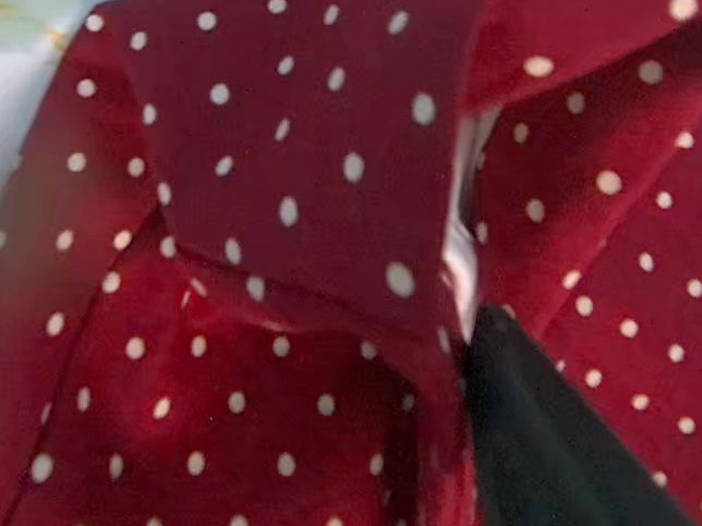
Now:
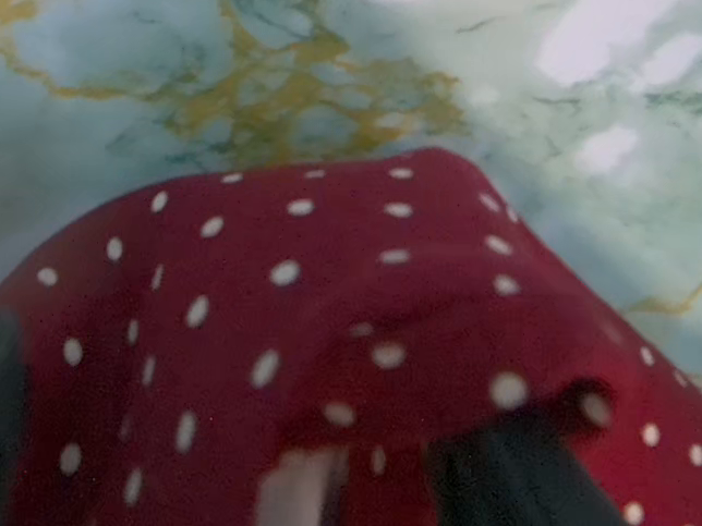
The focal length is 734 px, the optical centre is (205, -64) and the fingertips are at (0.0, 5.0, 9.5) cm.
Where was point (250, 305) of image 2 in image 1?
out of view
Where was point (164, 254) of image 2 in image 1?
out of view
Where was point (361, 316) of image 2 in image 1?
out of view
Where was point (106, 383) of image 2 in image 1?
[307, 23]
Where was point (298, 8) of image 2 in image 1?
out of view
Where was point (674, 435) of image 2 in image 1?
out of view
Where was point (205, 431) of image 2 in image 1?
[419, 17]
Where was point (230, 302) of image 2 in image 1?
out of view
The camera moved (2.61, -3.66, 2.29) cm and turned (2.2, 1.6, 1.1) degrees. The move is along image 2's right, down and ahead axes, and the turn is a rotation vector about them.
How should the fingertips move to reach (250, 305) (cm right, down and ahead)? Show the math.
Same point in image 1: out of view, so can't triangulate
Depth by eye ≈ 8.4 cm
Right of the camera ≈ 0.5 cm
Down from the camera ≈ 4.0 cm
Offset = (right, down, depth) − fingertips = (0.5, 4.0, 8.4) − (0.0, 5.0, 9.5) = (0.5, -1.0, -1.1) cm
Between the fingers? maybe
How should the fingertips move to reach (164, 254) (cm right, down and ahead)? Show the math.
Same point in image 1: out of view, so can't triangulate
Depth by eye ≈ 10.3 cm
Right of the camera ≈ -0.6 cm
Down from the camera ≈ 4.2 cm
Offset = (right, down, depth) − fingertips = (-0.6, 4.2, 10.3) − (0.0, 5.0, 9.5) = (-0.6, -0.8, 0.8) cm
Between the fingers? maybe
